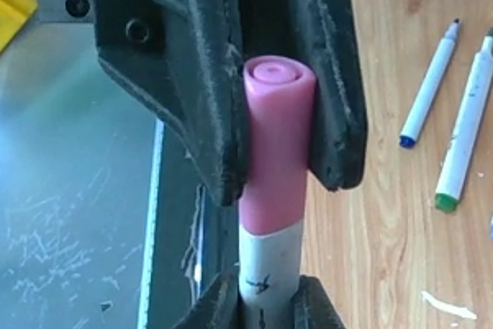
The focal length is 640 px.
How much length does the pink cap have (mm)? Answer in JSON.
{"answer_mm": 31}
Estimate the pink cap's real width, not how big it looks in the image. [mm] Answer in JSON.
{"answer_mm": 10}
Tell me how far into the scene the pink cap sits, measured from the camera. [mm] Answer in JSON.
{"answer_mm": 100}
